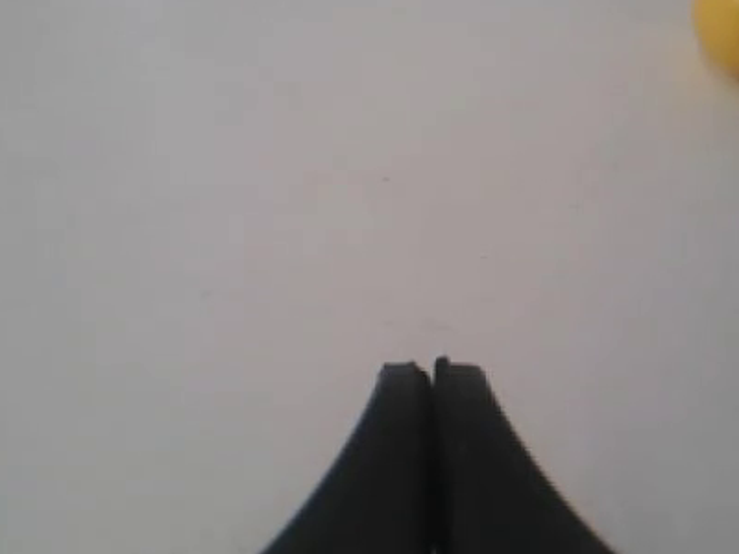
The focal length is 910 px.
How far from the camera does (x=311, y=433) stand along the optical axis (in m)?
0.266

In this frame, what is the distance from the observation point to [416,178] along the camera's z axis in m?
0.332

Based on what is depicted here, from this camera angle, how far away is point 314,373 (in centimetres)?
27.9

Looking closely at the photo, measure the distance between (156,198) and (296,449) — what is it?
11.2 cm

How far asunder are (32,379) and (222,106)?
0.131m

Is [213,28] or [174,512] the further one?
[213,28]

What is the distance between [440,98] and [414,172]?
0.045 m

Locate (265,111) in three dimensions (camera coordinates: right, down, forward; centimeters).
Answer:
(-4.1, -6.5, 35.6)

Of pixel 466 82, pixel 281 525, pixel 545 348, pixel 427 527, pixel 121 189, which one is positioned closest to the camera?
pixel 427 527

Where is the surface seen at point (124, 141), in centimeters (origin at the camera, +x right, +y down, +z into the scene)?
(-9.2, -5.1, 34.4)

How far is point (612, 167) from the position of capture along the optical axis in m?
0.337

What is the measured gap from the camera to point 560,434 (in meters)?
0.266

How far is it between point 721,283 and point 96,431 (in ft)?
0.661

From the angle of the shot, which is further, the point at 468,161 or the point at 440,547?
the point at 468,161

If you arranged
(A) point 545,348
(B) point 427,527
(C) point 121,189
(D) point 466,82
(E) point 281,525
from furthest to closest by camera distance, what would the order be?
(D) point 466,82 > (C) point 121,189 > (A) point 545,348 > (E) point 281,525 > (B) point 427,527

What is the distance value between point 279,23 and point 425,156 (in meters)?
0.105

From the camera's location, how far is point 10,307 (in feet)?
0.965

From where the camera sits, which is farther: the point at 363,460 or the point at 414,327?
the point at 414,327

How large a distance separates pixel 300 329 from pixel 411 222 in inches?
2.30

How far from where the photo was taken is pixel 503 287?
0.300 m

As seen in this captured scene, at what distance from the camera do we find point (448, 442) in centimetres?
9.5

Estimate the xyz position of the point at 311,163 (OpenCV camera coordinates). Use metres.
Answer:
(-0.022, -0.042, 0.337)

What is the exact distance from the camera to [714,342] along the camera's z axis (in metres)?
0.287
